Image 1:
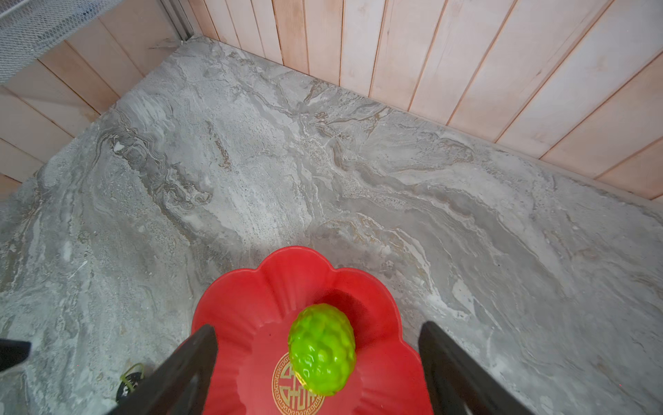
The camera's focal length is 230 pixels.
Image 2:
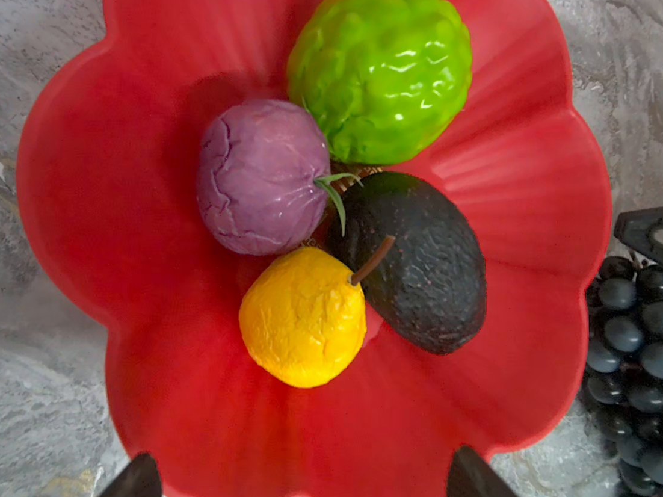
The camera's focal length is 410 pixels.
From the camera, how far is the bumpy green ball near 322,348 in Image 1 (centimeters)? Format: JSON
{"value_cm": 20}
